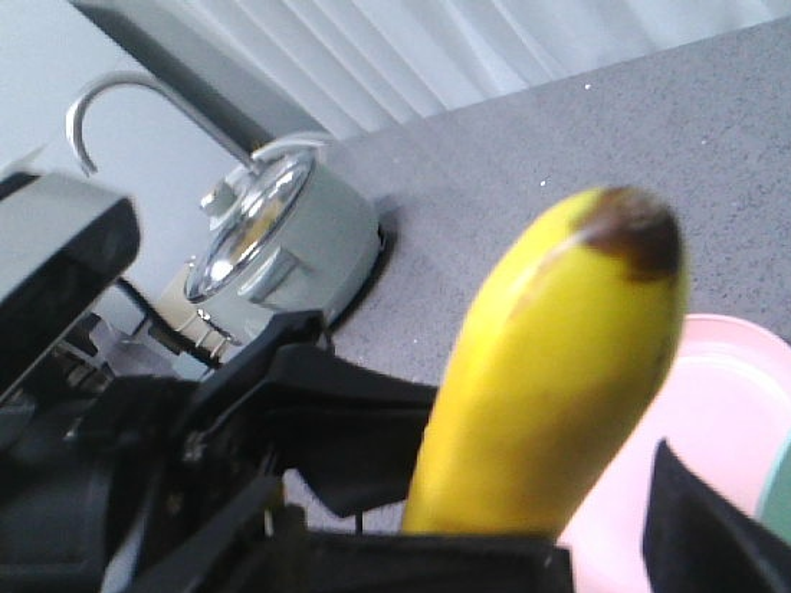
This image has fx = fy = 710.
1. Which direction, right or left, would a robot push the banana to get it to the pink plate near x=737, y=392?
right
2. Can you tell me if the banana is too wide for a gripper that opens to 0.65 inches?
yes
3. Which way, closer to the camera or farther from it, must the banana be carried to arrive at the pink plate near x=737, y=392?
farther
